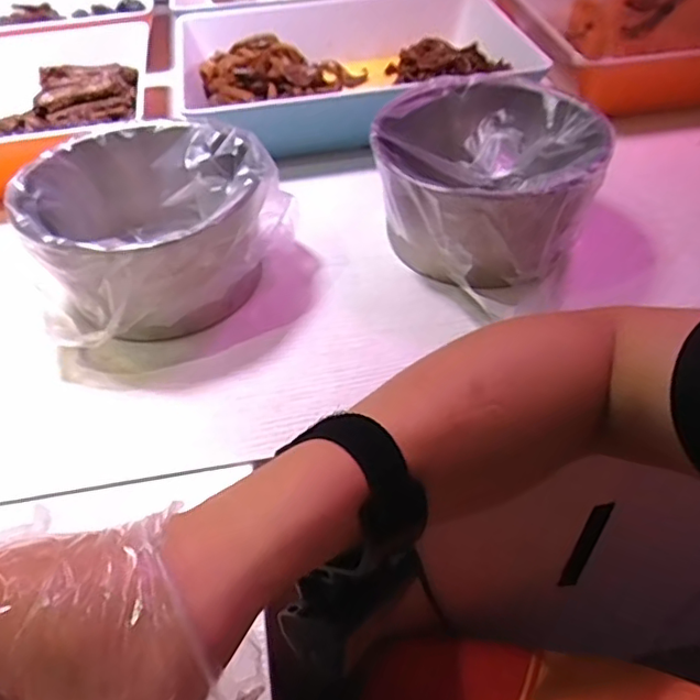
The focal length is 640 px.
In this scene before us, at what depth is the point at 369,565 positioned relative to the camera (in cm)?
26.3

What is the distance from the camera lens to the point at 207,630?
0.650 feet

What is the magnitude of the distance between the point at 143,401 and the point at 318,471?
0.739ft

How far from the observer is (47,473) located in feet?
1.284

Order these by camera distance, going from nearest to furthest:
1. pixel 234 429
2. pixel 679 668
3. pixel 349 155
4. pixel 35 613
pixel 35 613
pixel 234 429
pixel 349 155
pixel 679 668

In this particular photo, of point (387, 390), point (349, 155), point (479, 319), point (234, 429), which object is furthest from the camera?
point (349, 155)

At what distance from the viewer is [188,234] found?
1.323 ft

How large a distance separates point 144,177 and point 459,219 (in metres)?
0.265

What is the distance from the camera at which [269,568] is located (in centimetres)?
21.7

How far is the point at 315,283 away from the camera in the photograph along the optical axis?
1.660ft

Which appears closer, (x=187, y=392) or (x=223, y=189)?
(x=187, y=392)

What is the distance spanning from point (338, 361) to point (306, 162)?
10.71 inches

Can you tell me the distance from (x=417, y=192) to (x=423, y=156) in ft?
0.294

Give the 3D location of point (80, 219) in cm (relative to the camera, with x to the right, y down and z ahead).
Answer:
(-21.2, -10.3, 50.4)

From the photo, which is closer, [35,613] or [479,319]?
[35,613]

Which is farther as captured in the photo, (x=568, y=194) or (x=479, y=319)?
(x=479, y=319)

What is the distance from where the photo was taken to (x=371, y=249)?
1.772 feet

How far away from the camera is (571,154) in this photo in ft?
1.658

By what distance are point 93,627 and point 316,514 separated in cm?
8.0

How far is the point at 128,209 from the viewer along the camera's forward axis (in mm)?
530

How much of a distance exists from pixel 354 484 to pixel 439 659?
379 mm

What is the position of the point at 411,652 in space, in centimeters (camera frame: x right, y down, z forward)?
(5.3, 26.0, 55.1)

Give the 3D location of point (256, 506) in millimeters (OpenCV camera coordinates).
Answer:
(-33, 56, 229)
